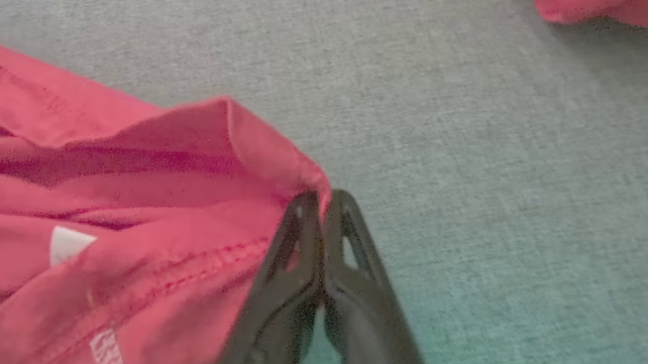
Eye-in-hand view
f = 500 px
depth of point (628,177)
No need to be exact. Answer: 0.15 m.
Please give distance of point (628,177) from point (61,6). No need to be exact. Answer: 0.24 m.
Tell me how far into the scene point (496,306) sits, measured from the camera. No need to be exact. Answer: 0.14 m.
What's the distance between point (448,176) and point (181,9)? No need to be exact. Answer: 0.14 m.
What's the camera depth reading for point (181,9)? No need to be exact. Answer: 0.21 m.
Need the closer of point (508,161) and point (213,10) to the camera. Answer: Point (508,161).
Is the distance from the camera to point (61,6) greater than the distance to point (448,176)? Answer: Yep.
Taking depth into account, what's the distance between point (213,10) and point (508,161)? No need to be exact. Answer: 0.14 m.
